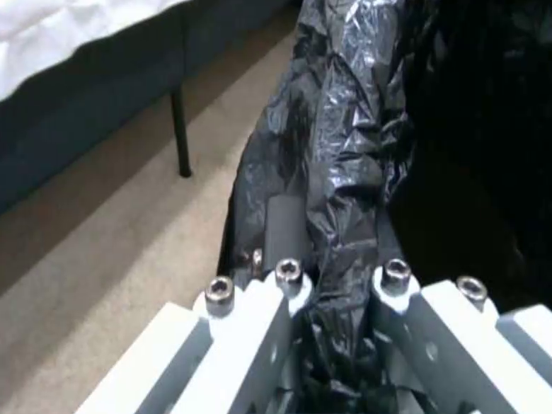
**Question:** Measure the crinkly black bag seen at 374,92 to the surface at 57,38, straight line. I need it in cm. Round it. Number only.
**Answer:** 41

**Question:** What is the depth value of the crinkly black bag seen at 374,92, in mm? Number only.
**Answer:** 113

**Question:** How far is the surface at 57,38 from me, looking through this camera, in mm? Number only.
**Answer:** 390

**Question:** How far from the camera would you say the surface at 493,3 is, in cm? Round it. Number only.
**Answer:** 16

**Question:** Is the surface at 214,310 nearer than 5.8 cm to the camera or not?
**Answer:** No.

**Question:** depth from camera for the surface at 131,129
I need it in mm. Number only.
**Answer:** 877

